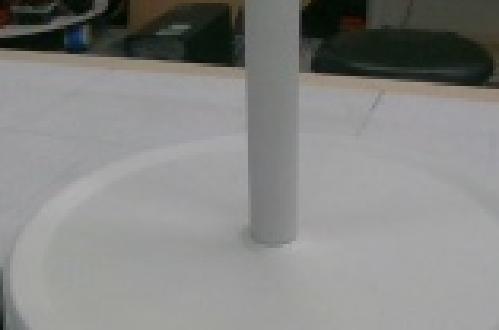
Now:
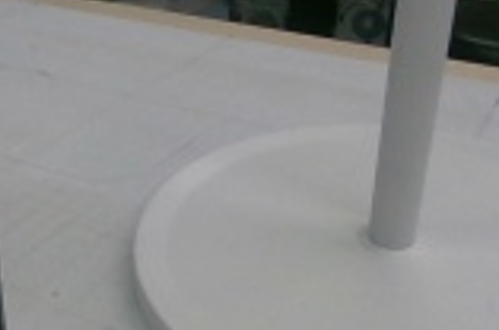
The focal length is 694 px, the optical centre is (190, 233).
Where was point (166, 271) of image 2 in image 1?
[43, 290]
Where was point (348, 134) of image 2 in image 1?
[228, 145]
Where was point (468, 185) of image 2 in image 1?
[347, 180]
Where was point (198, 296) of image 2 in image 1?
[76, 311]
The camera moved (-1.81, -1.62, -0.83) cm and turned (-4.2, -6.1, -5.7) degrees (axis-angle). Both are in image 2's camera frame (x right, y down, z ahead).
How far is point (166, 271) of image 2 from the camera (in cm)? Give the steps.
Match in image 1: (43, 290)
Lens distortion: small
Without the rotation = (43, 290) rotated by (4.2, 6.1, 5.7) degrees = (117, 228)
Parallax in x = 117 - 166 = -49 px
Pixels from centre = 117 - 190 = -73 px
Depth = (focal length · move right - pixels from centre · move ahead) / parallax = (694 · (-1.81) - (-73) · (-0.83)) / (-49) = (-1256.14 - 60.59) / (-49) = -1316.73 / (-49) = 26.9 cm
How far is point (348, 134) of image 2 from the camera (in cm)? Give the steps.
Match in image 1: (228, 145)
Lens distortion: small
Without the rotation = (228, 145) rotated by (4.2, 6.1, 5.7) degrees = (315, 99)
Parallax in y = 99 - 134 = -35 px
Pixels from centre = 99 - 233 = -134 px
Depth = (focal length · move down - pixels from centre · move ahead) / parallax = (694 · (-1.62) - (-134) · (-0.83)) / (-35) = (-1124.28 - 111.22) / (-35) = -1235.5 / (-35) = 35.3 cm
